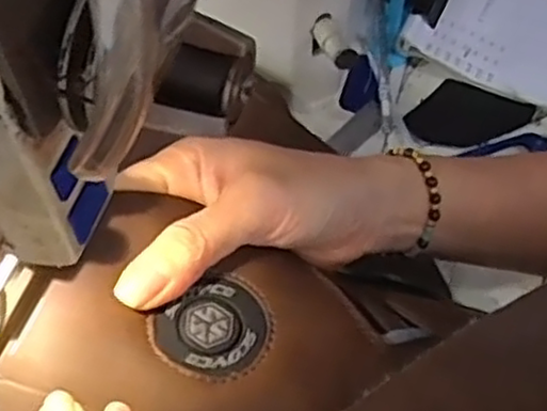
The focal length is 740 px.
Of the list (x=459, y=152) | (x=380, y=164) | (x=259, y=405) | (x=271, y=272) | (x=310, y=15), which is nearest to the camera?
(x=259, y=405)

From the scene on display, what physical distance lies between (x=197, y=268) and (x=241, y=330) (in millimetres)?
26

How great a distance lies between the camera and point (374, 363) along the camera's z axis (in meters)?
0.26

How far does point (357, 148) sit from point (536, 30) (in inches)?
6.30

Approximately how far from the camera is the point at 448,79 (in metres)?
0.50

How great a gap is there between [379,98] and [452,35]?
7.0 cm

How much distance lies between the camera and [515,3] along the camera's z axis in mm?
524

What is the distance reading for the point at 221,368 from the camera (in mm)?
246

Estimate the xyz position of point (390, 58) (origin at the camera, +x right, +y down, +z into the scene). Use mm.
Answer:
(82, -103, 512)

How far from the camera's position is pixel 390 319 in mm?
284

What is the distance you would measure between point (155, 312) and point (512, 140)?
0.30 meters

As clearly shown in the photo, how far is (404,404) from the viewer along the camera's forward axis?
0.786 ft

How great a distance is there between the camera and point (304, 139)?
0.46 m

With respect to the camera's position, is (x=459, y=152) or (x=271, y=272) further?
(x=459, y=152)

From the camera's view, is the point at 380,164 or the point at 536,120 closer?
the point at 380,164

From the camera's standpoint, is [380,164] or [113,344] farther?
[380,164]

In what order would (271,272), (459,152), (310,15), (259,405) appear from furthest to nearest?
(459,152) > (310,15) > (271,272) > (259,405)

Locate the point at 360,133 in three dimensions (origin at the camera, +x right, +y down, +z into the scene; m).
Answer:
(0.058, -0.048, 0.493)

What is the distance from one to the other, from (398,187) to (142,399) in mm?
138

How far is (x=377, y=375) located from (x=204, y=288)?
67 millimetres

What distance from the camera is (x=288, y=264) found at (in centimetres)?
28.1

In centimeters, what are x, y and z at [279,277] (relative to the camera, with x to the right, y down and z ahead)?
(0.3, 2.6, 27.3)

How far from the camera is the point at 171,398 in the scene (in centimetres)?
23.7
